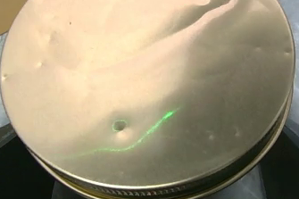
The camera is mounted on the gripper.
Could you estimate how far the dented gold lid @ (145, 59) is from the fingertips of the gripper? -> Around 6.1 centimeters
